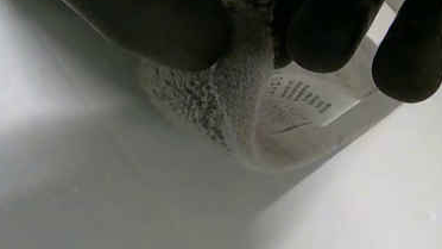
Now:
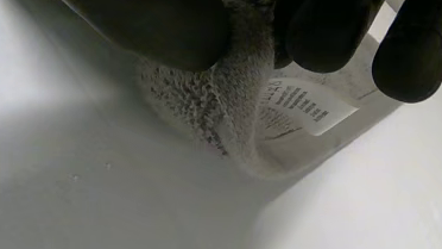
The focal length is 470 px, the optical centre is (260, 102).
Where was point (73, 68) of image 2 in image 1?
[72, 79]
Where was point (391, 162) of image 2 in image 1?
[389, 164]
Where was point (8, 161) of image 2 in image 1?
[10, 173]
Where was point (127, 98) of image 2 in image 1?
[126, 107]
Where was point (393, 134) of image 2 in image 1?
[391, 135]
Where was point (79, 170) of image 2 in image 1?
[79, 181]
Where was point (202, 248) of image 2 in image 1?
out of view
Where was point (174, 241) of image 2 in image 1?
[172, 248]
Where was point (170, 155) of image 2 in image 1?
[169, 163]
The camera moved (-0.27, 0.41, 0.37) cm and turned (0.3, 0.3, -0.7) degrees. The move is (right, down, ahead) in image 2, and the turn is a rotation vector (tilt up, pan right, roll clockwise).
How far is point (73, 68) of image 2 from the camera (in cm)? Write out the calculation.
Same point in image 1: (72, 79)
Lens distortion: small
Corrected for the turn = (72, 79) rotated by (-0.3, -0.3, 0.7) degrees = (69, 79)
Disparity in y = 79 − 68 = 11 px
Pixels from centre = 79 − 102 = -23 px
Depth = (focal length × move down − pixels from centre × move ahead) / disparity = (470 × 0.41 − (-23) × 0.37) / 11 = (192.7 − (-8.51)) / 11 = 201.21 / 11 = 18.3 cm
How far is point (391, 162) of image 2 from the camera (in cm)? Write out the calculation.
Same point in image 1: (389, 164)
Lens distortion: small
Corrected for the turn = (389, 164) rotated by (-0.3, -0.3, 0.7) degrees = (386, 168)
Disparity in y = 168 − 162 = 6 px, too small to triangulate
Depth ≈ 30.8 cm
